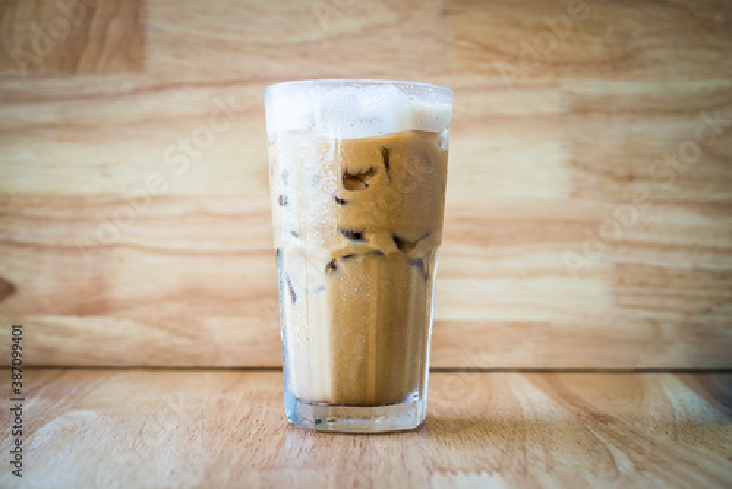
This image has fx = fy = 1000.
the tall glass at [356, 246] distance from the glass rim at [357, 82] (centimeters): 7.2
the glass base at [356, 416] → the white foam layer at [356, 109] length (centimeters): 13.8
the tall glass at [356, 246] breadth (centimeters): 7.2
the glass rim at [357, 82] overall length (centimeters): 8.1
